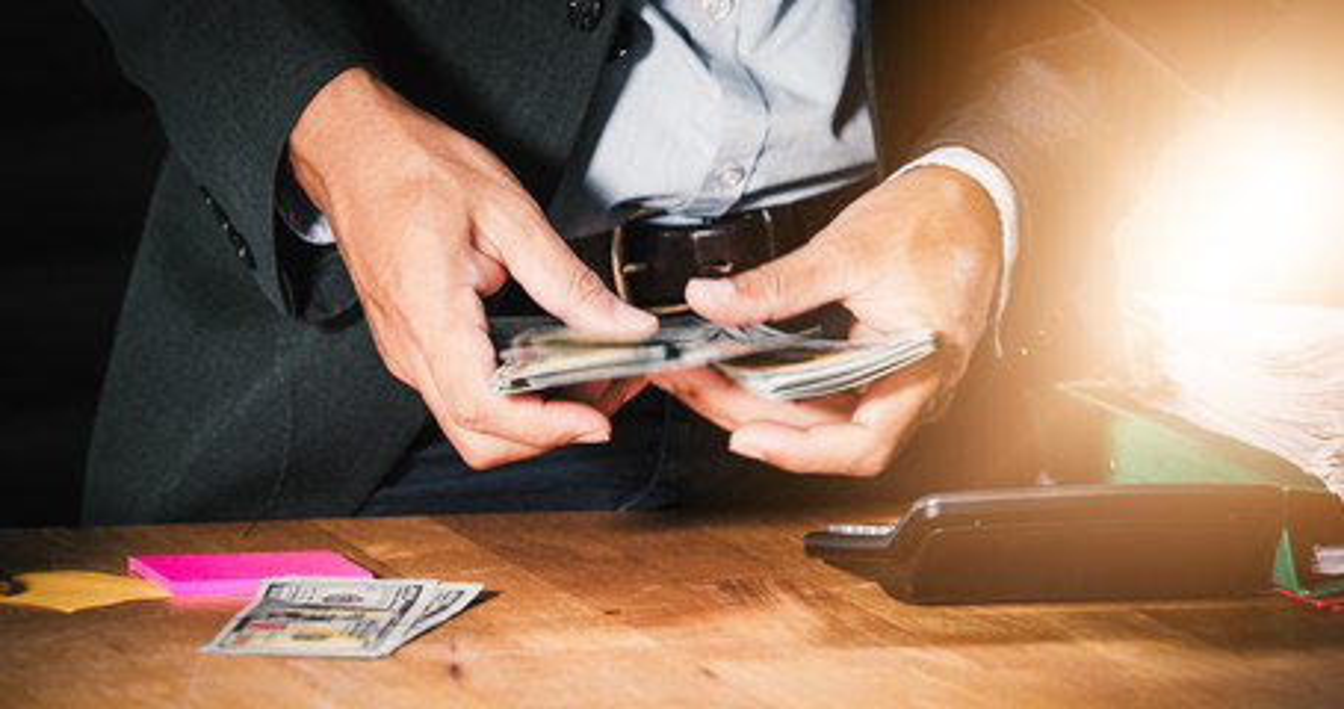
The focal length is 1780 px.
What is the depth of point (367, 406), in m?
1.003
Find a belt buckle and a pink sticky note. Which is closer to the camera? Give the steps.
Belt buckle: pixel (633, 270), depth ≈ 97.3 cm
Pink sticky note: pixel (237, 571), depth ≈ 77.7 cm
Comparison: 77.7 < 97.3
Answer: pink sticky note
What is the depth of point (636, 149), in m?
0.967
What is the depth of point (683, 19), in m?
0.970
